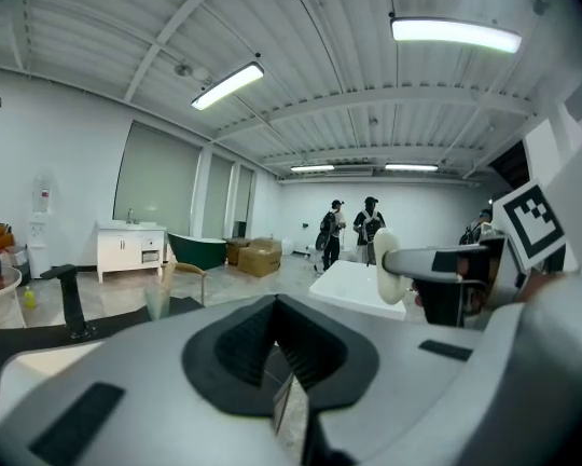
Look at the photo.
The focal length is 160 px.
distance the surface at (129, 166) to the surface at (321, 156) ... 12 feet
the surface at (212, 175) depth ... 11 feet
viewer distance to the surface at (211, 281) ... 8 feet
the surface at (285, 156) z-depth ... 13 feet
